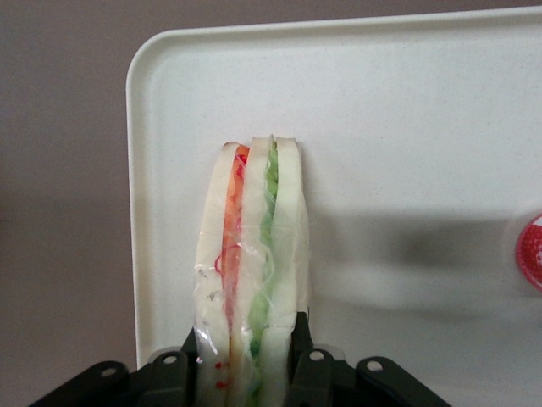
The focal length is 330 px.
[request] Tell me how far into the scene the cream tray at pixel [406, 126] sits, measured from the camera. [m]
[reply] 0.181 meters.
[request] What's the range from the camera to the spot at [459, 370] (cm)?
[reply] 19.1 centimeters.
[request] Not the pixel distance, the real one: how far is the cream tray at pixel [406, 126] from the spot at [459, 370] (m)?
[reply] 0.145 meters.
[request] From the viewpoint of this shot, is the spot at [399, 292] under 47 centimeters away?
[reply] Yes.
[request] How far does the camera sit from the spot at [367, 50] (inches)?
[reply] 7.1 inches.
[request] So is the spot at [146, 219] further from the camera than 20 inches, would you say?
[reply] No.
